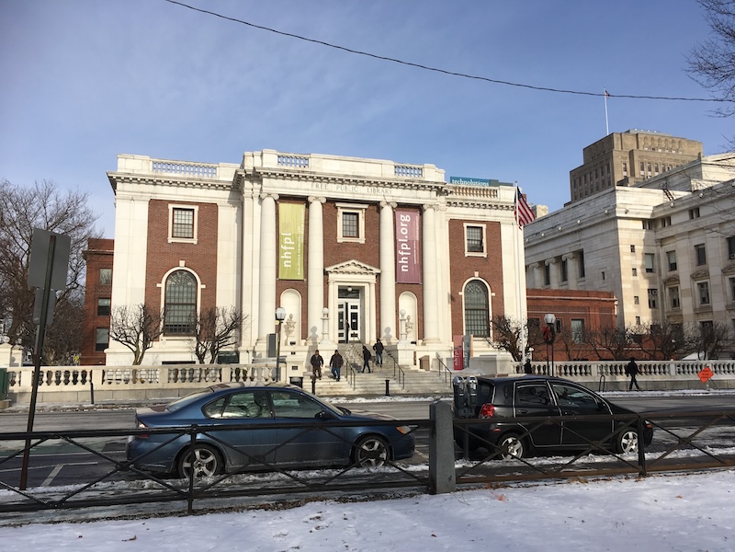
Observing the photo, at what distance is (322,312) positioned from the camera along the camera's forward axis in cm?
3656

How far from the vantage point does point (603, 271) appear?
68.6m

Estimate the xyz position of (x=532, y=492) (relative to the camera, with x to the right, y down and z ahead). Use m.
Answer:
(2.12, 2.78, 7.56)

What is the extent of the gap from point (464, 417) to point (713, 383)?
28529mm

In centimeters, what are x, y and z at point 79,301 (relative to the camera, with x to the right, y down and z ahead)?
(-3092, 271, 6312)

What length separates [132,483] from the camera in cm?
874

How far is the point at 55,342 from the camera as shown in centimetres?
4903

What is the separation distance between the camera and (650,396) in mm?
27578

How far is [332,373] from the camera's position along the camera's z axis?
106 ft

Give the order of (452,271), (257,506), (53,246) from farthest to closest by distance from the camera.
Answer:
(452,271) > (53,246) > (257,506)

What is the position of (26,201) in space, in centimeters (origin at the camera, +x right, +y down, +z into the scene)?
(-2512, -544, 4328)

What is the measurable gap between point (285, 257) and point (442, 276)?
38.6ft

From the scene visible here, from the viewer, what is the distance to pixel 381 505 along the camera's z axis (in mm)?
6980

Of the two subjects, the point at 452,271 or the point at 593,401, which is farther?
the point at 452,271

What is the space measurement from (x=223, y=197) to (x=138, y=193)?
547cm

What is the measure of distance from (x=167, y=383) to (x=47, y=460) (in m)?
17.1

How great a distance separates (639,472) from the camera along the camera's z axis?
27.9ft

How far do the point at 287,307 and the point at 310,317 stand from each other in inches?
70.1

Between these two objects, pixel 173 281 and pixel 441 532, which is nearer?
pixel 441 532

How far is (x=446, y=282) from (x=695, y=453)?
106ft

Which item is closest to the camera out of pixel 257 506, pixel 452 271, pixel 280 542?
pixel 280 542

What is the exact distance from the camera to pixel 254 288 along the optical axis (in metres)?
38.2
